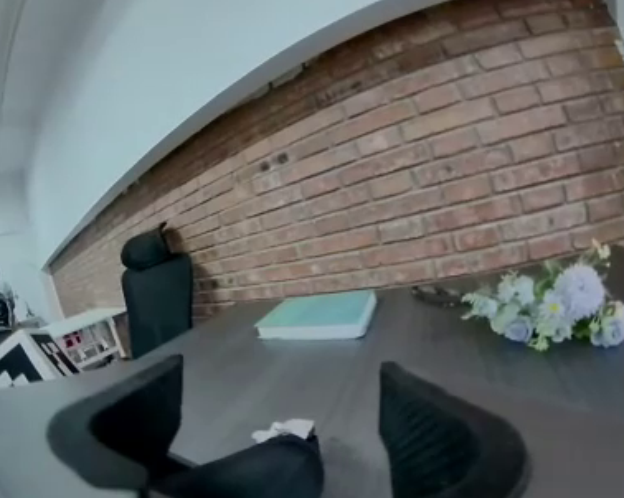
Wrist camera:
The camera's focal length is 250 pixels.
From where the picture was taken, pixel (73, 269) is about 73.8 inches away.
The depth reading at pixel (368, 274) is 27.4 inches.
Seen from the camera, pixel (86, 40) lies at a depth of 35.7 inches.
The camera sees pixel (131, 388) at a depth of 2.2 inches.
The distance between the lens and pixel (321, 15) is 18.0 inches.
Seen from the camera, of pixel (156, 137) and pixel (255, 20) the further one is pixel (156, 137).
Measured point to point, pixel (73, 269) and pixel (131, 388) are 118.5 inches apart.
